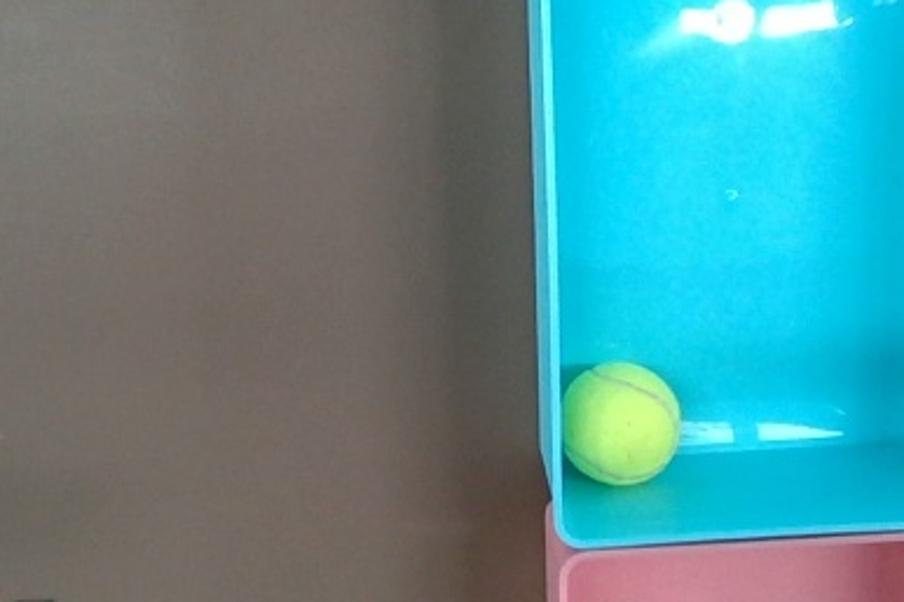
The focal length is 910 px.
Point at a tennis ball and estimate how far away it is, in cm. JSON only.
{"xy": [624, 418], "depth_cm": 48.3}
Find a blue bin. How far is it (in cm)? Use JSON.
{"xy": [804, 43], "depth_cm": 50.1}
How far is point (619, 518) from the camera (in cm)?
46.7
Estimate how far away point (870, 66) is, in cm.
50.3
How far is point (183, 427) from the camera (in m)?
0.532
